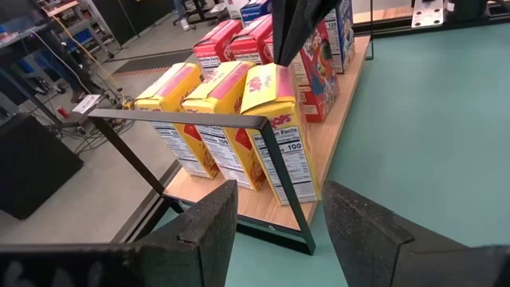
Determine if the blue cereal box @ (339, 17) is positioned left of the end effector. no
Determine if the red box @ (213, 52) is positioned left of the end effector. yes
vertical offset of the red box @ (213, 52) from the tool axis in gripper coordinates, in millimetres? 56 millimetres up
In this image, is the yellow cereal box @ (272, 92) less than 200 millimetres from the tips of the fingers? yes
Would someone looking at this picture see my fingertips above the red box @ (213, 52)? no
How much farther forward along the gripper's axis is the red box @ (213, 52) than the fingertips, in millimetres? about 259 millimetres
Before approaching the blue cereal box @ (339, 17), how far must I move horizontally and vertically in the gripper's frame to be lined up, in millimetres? 100 millimetres right and 101 millimetres up
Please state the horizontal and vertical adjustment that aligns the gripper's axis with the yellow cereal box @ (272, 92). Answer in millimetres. 1 millimetre to the right, then 27 millimetres up
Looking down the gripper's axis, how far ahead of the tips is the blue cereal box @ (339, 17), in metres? about 0.292 metres
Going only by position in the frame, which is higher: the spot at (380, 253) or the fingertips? the fingertips
